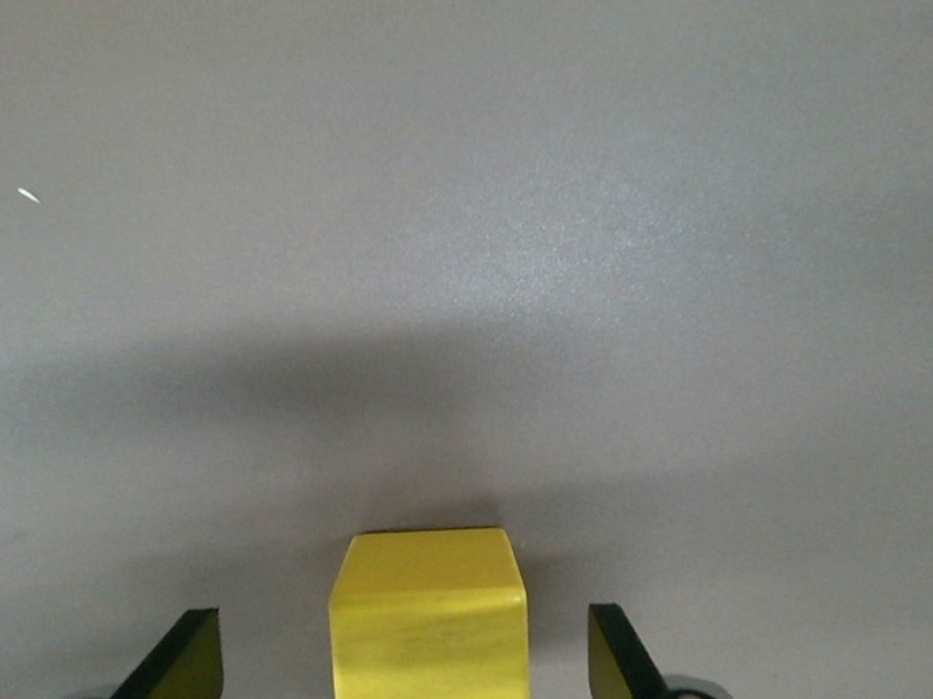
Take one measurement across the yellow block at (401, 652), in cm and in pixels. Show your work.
True span ≈ 5.0 cm
Edge pixels: (331, 656), (528, 646)
Span in pixels = √((528 − 331)² + (656 − 646)²) = 197 px
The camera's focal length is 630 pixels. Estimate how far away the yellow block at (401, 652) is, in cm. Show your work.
Depth = focal length × true span / span in pixels = 630 × 5.0 / 197 = 16.0 cm
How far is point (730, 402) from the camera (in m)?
0.20
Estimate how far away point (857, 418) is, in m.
0.20
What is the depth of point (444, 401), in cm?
19.8
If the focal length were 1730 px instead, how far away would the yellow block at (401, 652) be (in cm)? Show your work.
Depth = focal length × true span / span in pixels = 1730 × 5.0 / 197 = 43.9 cm
